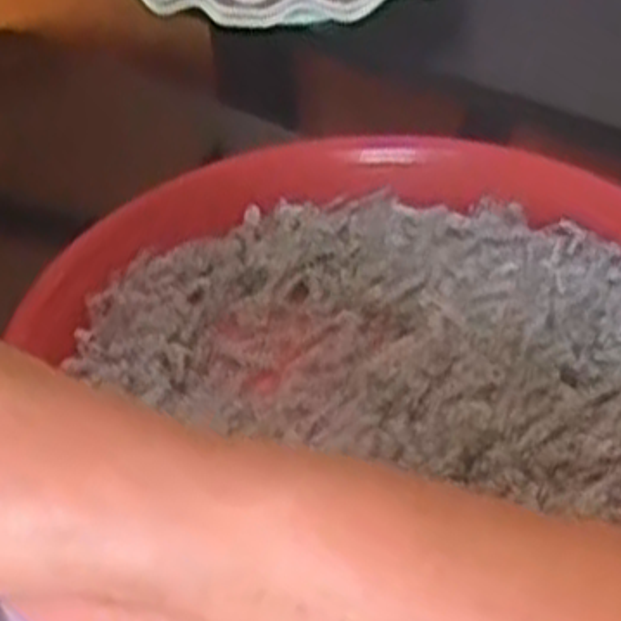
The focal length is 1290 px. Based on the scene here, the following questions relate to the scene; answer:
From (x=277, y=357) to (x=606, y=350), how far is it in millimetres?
110

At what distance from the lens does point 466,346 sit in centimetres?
41.5

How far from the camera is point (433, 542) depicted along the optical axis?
0.871ft

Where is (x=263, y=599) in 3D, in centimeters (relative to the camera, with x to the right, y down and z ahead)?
(-1.0, 5.9, 26.2)

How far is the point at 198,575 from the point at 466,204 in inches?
10.53

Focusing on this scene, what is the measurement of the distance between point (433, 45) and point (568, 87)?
22.5 cm

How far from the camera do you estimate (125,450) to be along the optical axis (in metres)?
0.26

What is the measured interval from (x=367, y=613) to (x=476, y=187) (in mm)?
263

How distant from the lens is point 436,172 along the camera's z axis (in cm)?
49.5

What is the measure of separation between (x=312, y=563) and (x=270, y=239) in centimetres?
23.9

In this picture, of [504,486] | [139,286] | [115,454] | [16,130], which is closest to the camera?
[115,454]

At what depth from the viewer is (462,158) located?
1.622 feet

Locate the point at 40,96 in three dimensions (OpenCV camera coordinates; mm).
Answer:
(-121, -95, 589)

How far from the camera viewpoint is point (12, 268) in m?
0.53

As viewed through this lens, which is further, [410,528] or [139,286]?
[139,286]

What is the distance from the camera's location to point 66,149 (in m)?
0.57

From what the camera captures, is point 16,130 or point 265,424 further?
point 16,130

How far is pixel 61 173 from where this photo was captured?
22.12 inches

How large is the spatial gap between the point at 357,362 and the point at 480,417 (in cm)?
4.9

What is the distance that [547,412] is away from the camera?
15.74 inches

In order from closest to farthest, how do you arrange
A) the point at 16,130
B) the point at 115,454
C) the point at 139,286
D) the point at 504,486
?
the point at 115,454 → the point at 504,486 → the point at 139,286 → the point at 16,130

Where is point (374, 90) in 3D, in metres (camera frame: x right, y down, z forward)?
(0.032, -0.110, 0.664)
